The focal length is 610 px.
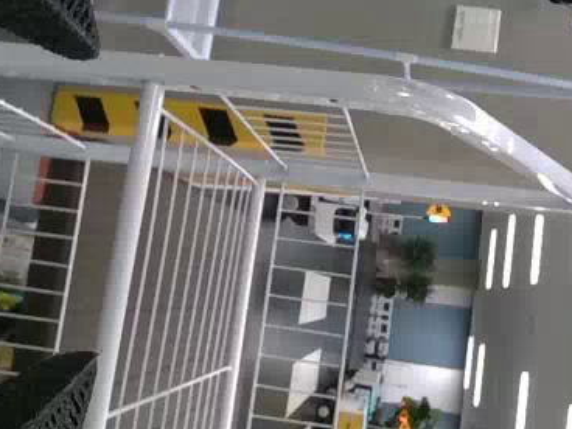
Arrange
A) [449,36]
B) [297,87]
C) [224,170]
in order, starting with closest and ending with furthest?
[297,87] < [224,170] < [449,36]

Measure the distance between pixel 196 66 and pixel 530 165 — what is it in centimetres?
21.8

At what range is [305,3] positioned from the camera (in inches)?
66.51

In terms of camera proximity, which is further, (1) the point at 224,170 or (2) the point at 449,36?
(2) the point at 449,36

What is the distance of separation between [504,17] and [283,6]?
0.602 metres

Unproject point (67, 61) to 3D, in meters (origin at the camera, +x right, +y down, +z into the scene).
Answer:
(-0.115, -0.081, 0.332)

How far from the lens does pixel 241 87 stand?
318 millimetres

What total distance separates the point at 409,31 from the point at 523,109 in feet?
1.205

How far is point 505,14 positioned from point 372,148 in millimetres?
503

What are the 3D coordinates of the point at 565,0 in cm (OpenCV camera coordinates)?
(71.8, -55.2, 150.2)

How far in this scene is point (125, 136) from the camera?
177.1 cm

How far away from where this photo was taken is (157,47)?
1.764 metres

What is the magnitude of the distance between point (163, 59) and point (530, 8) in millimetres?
1498

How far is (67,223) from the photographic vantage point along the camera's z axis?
625 millimetres

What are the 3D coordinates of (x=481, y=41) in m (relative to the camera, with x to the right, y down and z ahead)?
(0.515, -0.458, 1.565)

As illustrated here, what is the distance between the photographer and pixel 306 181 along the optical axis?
56.6cm

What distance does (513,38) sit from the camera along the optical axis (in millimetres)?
1554

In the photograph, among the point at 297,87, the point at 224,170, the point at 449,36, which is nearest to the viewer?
the point at 297,87

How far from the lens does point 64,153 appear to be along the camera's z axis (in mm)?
607

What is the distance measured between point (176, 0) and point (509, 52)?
848 millimetres

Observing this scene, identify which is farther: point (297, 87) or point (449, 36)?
point (449, 36)

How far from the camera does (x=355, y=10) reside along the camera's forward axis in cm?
165.7
